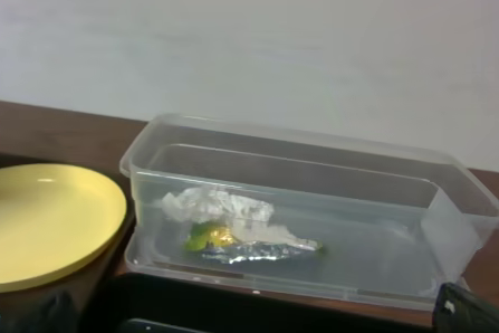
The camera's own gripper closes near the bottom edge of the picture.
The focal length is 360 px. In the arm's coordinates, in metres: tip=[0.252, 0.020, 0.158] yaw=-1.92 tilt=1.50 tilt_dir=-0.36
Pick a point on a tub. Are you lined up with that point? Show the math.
Tub: pixel (452, 210)
Spot straight below the gripper: below the picture
Error right in the picture ≈ 0.210 m
Error up in the picture ≈ 0.232 m
Picture right, in the arm's axes = (cos(yaw), sin(yaw)) = (cos(-1.92), sin(-1.92)) = (-0.342, -0.940)
Picture up, in the arm's axes = (-sin(yaw), cos(yaw)) = (0.940, -0.342)
Move = error right · picture right + error up · picture up = 0.210 · (-0.342, -0.940) + 0.232 · (0.940, -0.342) = (0.146, -0.277) m
Target = tip + move = (0.252, 0.020) + (0.146, -0.277) = (0.398, -0.257) m
Distance to move = √(0.146² + (-0.277)²) = 0.313 m
Lined up (within 0.02 m)? 0.313 ≥ 0.02, so no
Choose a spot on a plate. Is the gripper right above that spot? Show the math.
Plate: pixel (11, 225)
Spot straight below the gripper: below the picture
Error right in the picture ≈ -0.216 m
Error up in the picture ≈ 0.220 m
Picture right, in the arm's axes = (cos(yaw), sin(yaw)) = (cos(-1.92), sin(-1.92)) = (-0.342, -0.940)
Picture up, in the arm's axes = (-sin(yaw), cos(yaw)) = (0.940, -0.342)
Move = error right · picture right + error up · picture up = -0.216 · (-0.342, -0.940) + 0.220 · (0.940, -0.342) = (0.281, 0.128) m
Target = tip + move = (0.252, 0.020) + (0.281, 0.128) = (0.533, 0.148) m
Distance to move = √(0.281² + 0.128²) = 0.309 m
Lined up (within 0.02 m)? 0.309 ≥ 0.02, so no
